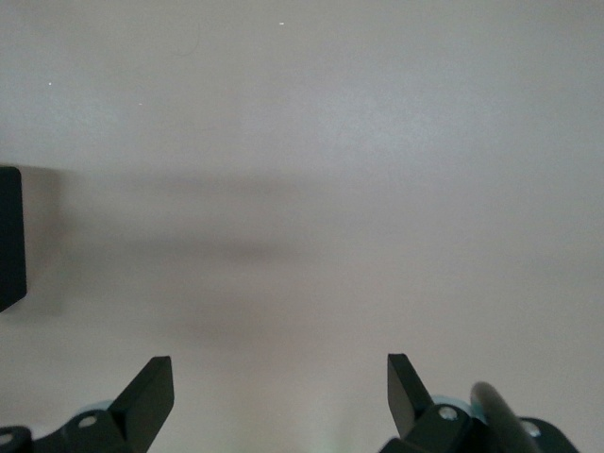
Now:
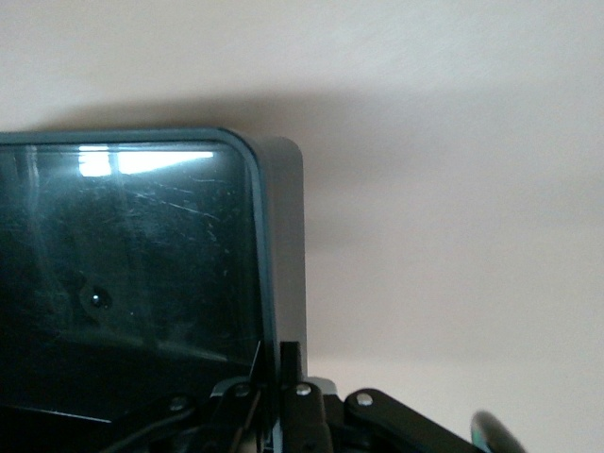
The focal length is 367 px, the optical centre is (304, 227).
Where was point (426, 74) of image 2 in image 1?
[414, 125]
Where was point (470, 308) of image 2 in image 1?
[425, 260]
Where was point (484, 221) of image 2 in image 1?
[437, 207]
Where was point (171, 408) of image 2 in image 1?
on the gripper
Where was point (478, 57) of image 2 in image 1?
[440, 121]
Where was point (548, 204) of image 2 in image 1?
[470, 202]
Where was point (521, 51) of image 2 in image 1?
[459, 122]
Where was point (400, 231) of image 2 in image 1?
[391, 207]
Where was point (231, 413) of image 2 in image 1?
on the gripper
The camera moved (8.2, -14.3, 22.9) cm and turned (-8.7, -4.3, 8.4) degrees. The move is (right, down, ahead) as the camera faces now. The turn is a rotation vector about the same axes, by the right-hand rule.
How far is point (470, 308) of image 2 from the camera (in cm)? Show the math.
Match in image 1: (425, 260)
Lens distortion: small
With the camera's turn undone = (425, 260) rotated by (8.7, 4.3, -8.4) degrees = (456, 184)
Parallax in y = 184 - 308 = -124 px
Pixels from centre = 184 - 227 = -43 px
Depth = (focal length * move down - pixels from centre * move ahead) / parallax = (367 * (-14.3) - (-43) * 22.9) / (-124) = (-5248.1 - (-984.7)) / (-124) = -4263.4 / (-124) = 34.4 cm
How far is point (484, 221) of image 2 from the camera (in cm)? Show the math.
Match in image 1: (437, 207)
Lens distortion: small
With the camera's turn undone = (437, 207) rotated by (8.7, 4.3, -8.4) degrees = (464, 126)
Parallax in y = 126 - 221 = -95 px
Pixels from centre = 126 - 227 = -101 px
Depth = (focal length * move down - pixels from centre * move ahead) / parallax = (367 * (-14.3) - (-101) * 22.9) / (-95) = (-5248.1 - (-2312.9)) / (-95) = -2935.2 / (-95) = 30.9 cm
